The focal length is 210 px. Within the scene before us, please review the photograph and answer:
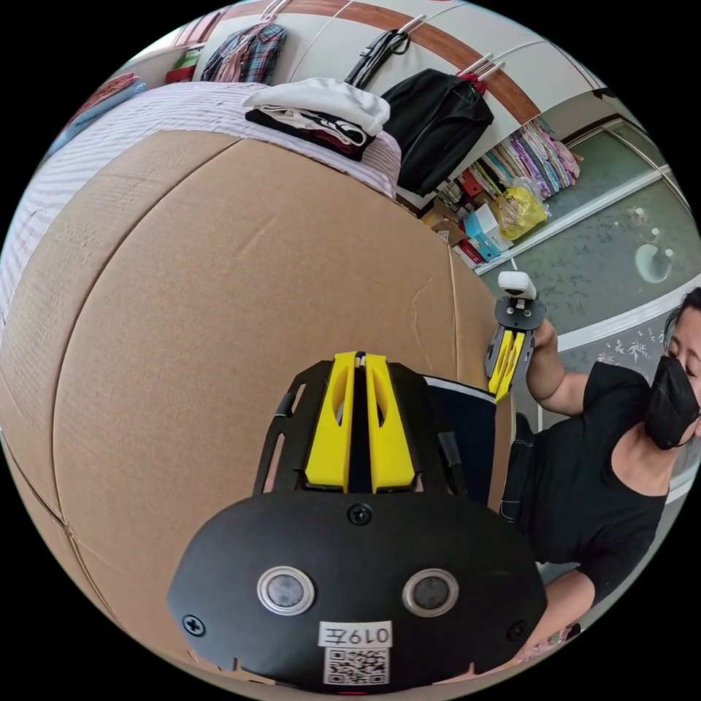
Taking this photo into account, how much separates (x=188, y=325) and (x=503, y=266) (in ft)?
9.940

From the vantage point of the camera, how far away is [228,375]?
240 millimetres

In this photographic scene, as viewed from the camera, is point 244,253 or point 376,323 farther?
point 376,323

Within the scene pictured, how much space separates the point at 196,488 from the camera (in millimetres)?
181

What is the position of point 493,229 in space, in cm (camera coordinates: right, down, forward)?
(162.4, -148.0, 183.2)

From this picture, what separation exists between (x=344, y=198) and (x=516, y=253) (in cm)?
266.3

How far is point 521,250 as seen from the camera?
6.063 ft

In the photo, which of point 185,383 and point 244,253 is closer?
point 185,383

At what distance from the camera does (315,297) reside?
329mm

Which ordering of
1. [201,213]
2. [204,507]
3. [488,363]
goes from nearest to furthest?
1. [204,507]
2. [201,213]
3. [488,363]

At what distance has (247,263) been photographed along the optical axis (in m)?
0.284

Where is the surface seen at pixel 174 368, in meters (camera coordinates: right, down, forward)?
(-0.235, 0.017, 0.205)

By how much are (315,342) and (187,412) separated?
20.6 cm

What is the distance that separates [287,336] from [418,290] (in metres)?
0.331

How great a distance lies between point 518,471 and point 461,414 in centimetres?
50.1

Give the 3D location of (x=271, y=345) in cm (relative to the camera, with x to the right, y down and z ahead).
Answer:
(-11.9, -1.4, 27.6)

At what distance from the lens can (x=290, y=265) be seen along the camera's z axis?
12.60 inches

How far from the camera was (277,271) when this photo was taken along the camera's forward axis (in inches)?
12.04

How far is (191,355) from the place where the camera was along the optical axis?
220 millimetres

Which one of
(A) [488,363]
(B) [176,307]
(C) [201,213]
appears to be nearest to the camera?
(B) [176,307]

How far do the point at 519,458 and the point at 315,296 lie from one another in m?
0.867

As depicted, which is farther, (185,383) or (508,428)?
(508,428)

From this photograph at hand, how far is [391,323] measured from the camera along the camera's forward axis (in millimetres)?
395
